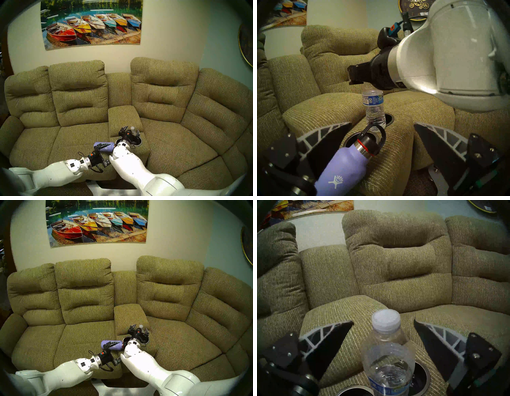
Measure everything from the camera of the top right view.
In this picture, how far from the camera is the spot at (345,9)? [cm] Estimated at 110.5 centimeters.
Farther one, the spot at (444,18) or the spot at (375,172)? It would be the spot at (375,172).
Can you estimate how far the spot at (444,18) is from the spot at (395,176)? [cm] That's roughly 29.7 centimeters.
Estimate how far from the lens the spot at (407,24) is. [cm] Close to 13.4 centimeters.
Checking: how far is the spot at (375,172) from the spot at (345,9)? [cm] Close to 173.5 centimeters.
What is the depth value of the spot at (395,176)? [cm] Roughly 21.1 centimeters from the viewpoint.
